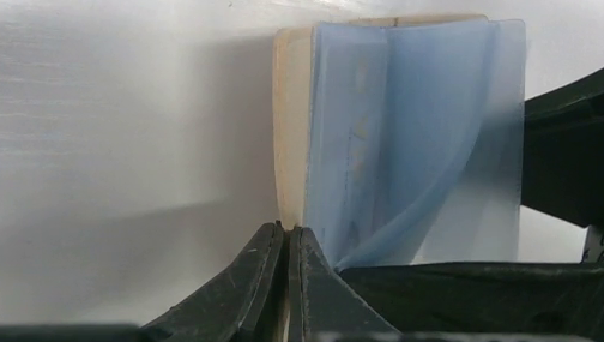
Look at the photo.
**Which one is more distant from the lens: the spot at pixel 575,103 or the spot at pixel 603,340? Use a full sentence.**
Of the spot at pixel 575,103 and the spot at pixel 603,340, the more remote from the camera is the spot at pixel 575,103.

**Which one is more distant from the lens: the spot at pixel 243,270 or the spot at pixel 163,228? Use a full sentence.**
Of the spot at pixel 243,270 and the spot at pixel 163,228, the more remote from the camera is the spot at pixel 163,228.

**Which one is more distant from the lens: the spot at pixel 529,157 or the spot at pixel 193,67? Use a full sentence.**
Of the spot at pixel 529,157 and the spot at pixel 193,67, the more remote from the camera is the spot at pixel 529,157.

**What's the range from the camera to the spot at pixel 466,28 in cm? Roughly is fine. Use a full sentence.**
The z-distance from the camera to the spot at pixel 466,28 is 18 centimetres.

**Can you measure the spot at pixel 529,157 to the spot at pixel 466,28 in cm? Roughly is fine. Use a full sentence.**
Measured point to point, the spot at pixel 529,157 and the spot at pixel 466,28 are 5 centimetres apart.

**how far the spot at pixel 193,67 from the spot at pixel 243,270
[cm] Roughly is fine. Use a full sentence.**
From the spot at pixel 193,67 to the spot at pixel 243,270 it is 8 centimetres.

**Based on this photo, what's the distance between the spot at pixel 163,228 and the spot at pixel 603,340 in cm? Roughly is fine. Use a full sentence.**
The straight-line distance between the spot at pixel 163,228 and the spot at pixel 603,340 is 13 centimetres.

